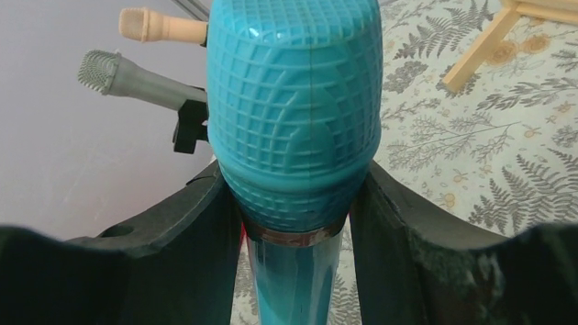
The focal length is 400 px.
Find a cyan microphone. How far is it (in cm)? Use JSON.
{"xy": [295, 63], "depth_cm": 7.1}
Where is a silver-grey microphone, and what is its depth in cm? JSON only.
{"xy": [112, 74], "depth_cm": 41.9}
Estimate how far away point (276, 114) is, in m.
0.077
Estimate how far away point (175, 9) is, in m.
0.912
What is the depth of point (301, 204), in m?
0.094
